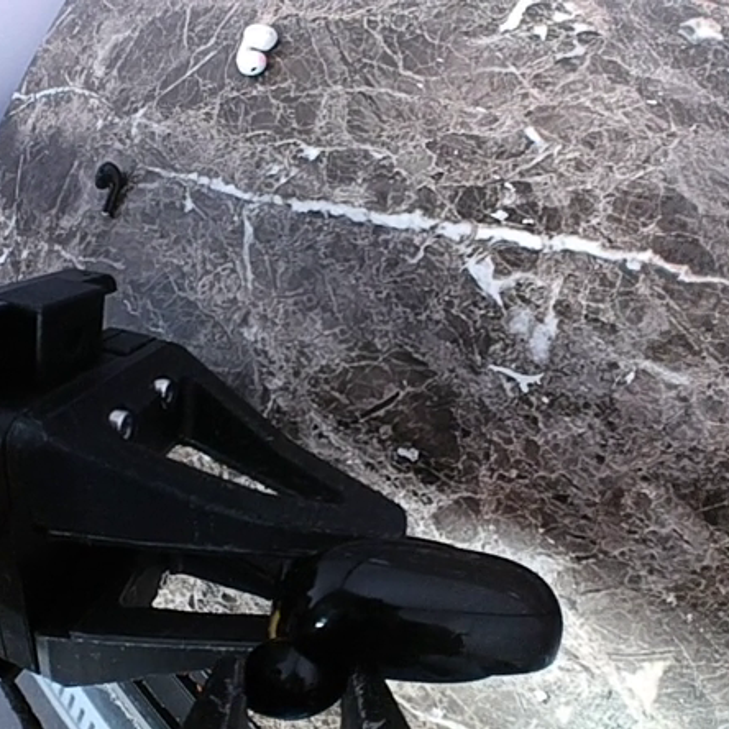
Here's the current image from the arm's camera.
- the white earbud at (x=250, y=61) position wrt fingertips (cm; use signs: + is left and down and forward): (2, -13, 23)
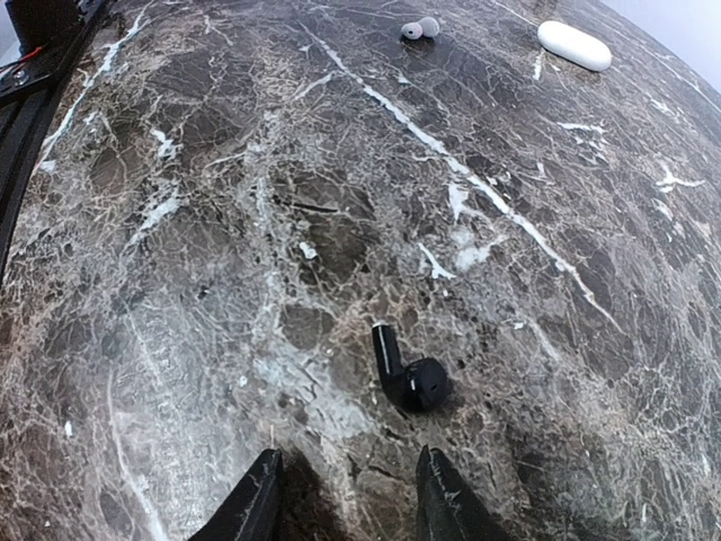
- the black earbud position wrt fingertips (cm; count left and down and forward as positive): (-2, -2, 1)
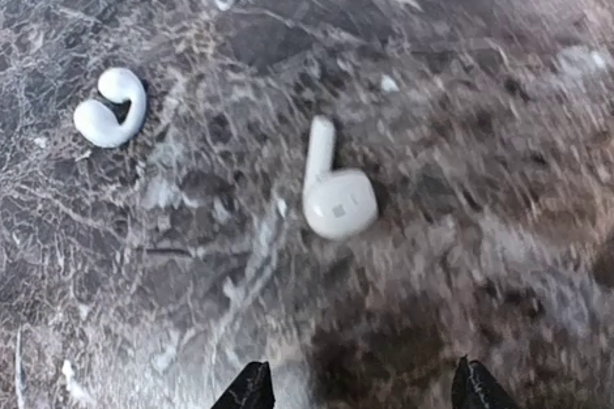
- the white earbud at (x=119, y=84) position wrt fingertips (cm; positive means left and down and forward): (8, -5, 7)
